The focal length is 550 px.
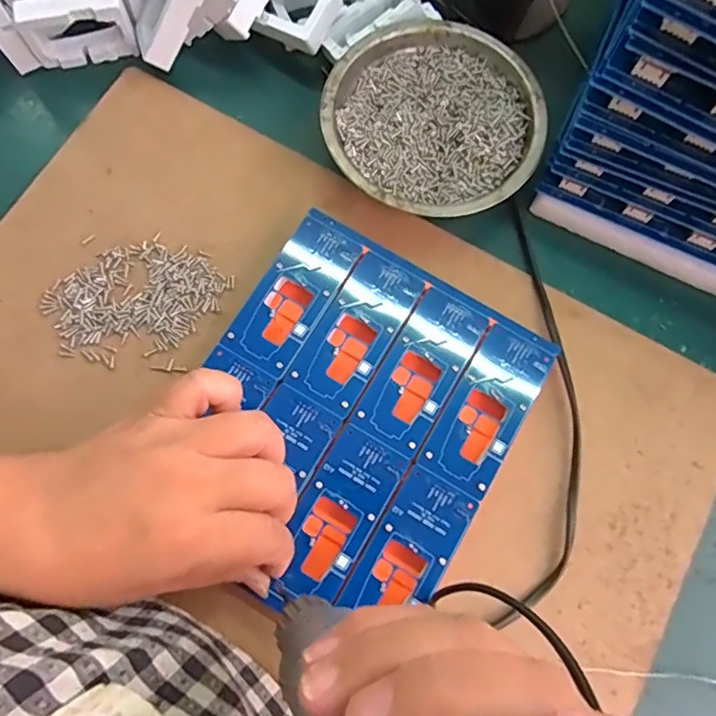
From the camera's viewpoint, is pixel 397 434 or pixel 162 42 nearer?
pixel 397 434

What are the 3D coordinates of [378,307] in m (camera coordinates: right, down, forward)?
(0.011, -0.028, 0.303)

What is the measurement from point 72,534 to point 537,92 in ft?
1.07

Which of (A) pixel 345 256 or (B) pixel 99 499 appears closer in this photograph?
(B) pixel 99 499

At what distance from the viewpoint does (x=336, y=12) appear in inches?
13.53

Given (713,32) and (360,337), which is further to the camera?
(360,337)

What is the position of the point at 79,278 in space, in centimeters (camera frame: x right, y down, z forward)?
(-16.2, -4.6, 31.8)

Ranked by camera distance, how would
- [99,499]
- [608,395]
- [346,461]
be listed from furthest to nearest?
[608,395] > [346,461] > [99,499]

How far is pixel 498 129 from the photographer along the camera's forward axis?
31.8 centimetres

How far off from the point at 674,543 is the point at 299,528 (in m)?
0.20

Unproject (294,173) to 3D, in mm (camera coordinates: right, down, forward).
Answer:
(-39, -115, 339)

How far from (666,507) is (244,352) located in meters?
0.25

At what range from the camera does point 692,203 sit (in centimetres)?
30.3

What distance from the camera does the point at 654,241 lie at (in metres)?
0.33

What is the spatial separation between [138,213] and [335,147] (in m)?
0.13

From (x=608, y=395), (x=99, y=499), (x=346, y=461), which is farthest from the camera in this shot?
(x=608, y=395)

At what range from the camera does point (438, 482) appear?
28.4cm

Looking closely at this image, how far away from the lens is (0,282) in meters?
0.32

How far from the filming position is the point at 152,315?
12.38 inches

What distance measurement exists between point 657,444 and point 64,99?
0.42 metres

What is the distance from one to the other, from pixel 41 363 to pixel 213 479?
0.15m

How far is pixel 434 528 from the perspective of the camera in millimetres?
278

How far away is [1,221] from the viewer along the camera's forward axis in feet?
1.07
